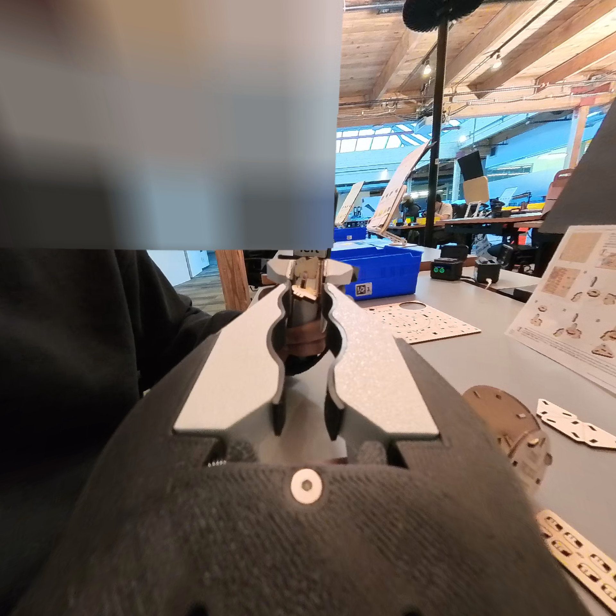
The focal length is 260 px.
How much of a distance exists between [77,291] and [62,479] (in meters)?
0.151

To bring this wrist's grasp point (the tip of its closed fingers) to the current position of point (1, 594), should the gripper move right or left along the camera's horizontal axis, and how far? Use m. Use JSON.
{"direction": "left", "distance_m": 0.188}

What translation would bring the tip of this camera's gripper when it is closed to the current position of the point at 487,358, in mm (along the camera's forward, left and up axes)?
(188, -237, -81)

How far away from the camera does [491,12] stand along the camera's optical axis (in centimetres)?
354.3

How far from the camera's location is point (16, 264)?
0.615 ft

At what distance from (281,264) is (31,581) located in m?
0.268

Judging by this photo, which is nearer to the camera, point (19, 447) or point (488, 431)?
point (488, 431)

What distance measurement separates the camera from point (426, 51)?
4.063m

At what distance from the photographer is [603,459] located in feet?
0.643

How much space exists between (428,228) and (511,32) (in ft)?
15.636

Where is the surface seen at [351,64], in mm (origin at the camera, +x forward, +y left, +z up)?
(4387, -743, 4125)

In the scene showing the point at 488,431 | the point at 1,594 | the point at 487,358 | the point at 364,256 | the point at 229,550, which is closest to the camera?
the point at 229,550

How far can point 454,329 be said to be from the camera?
1.390 feet

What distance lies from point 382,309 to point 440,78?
164.3 cm

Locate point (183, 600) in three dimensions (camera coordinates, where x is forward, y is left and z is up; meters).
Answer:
(0.038, 0.018, -0.042)

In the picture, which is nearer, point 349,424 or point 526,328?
point 349,424

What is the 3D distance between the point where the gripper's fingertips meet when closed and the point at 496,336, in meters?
0.382

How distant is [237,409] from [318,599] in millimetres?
40

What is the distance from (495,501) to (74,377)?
275 mm

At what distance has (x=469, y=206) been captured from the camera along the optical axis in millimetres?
2638

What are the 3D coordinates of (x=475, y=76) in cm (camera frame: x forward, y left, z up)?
(491.0, -318.5, 439.2)

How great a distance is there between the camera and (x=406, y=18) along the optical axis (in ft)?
4.596

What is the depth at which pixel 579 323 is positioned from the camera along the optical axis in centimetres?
30.8

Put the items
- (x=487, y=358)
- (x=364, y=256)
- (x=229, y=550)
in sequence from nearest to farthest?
(x=229, y=550), (x=487, y=358), (x=364, y=256)

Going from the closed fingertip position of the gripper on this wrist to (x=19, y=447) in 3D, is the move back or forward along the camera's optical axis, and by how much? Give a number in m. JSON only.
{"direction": "forward", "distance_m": 0.032}

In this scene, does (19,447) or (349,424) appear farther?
(19,447)

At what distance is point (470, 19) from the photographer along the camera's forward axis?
3.654 m
